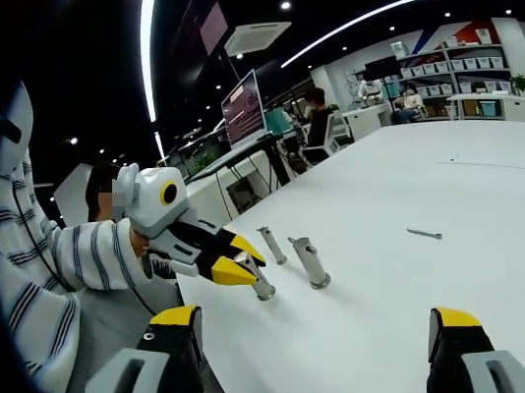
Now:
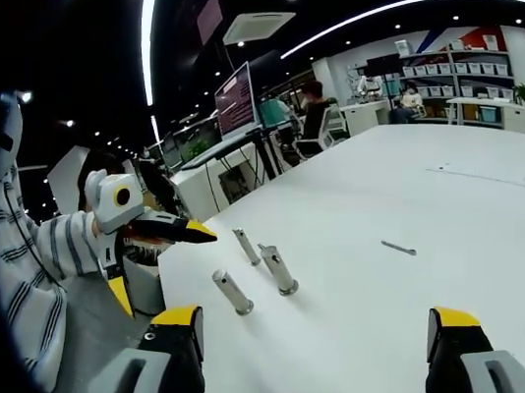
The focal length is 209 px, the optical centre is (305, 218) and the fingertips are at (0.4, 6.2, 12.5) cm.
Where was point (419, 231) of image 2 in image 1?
[440, 217]
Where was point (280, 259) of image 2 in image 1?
[314, 249]
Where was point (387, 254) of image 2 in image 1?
[412, 241]
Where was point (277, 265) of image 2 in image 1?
[311, 256]
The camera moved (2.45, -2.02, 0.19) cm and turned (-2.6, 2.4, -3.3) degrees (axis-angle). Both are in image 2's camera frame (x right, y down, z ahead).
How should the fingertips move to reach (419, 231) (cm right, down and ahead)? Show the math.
Same point in image 1: (440, 217)
Lens distortion: significant, but it mostly cancels in the depth
Corrected for the turn = (440, 217) rotated by (2.6, -2.4, 3.3) degrees = (428, 215)
Shift in y = 215 − 231 = -16 px
Pixels from centre = 215 − 218 = -3 px
Depth = (focal length × move down − pixels from centre × move ahead) / shift = (209 × (-2.02) − (-3) × 0.19) / (-16) = (-422.18 − (-0.57)) / (-16) = -421.61 / (-16) = 26.4 cm
Right of the camera ≈ 16.2 cm
Down from the camera ≈ 1.8 cm
Offset = (right, down, depth) − fingertips = (16.2, 1.8, 26.4) − (0.4, 6.2, 12.5) = (15.8, -4.4, 13.9) cm
Would closing now pinch that exact spot? no
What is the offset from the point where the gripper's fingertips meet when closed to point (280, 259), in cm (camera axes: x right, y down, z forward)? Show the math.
Same point in image 1: (314, 249)
Lens distortion: small
Corrected for the turn = (314, 249) rotated by (2.6, -2.4, 3.3) degrees = (304, 240)
Shift in x = 304 − 280 = 24 px
Pixels from centre = 304 − 305 = -1 px
Depth = (focal length × move right − pixels from centre × move ahead) / shift = (209 × 2.45 − (-1) × 0.19) / 24 = (512.05 − (-0.19)) / 24 = 512.24 / 24 = 21.3 cm
Right of the camera = (x − centre x) × depth / focal length = (280 − 305) × 21.3 / 209 = -2.5 cm
Down from the camera = (y − centre y) × depth / focal length = (259 − 218) × 21.3 / 209 = 4.2 cm
Offset = (right, down, depth) − fingertips = (-2.5, 4.2, 21.3) − (0.4, 6.2, 12.5) = (-2.9, -2.0, 8.8) cm
Would closing now pinch that exact spot? no
